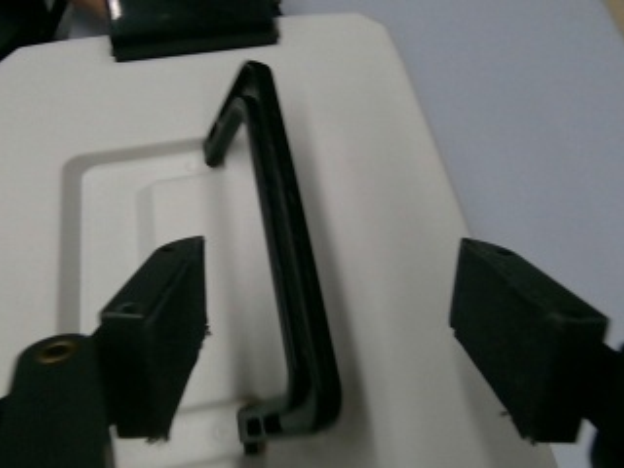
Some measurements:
How much distance separates the camera from the spot at pixel column 587, row 88?
(A) 37 centimeters
(B) 26 centimeters
(C) 53 centimeters
A

Distance of the spot at pixel column 517, row 57 from the lens?
(A) 22 centimeters
(B) 8 centimeters
(C) 13 centimeters
(D) 38 centimeters
D

Work out how far the spot at pixel column 578, row 240 is from the camera's viewpoint.
(A) 57 centimeters
(B) 32 centimeters
B

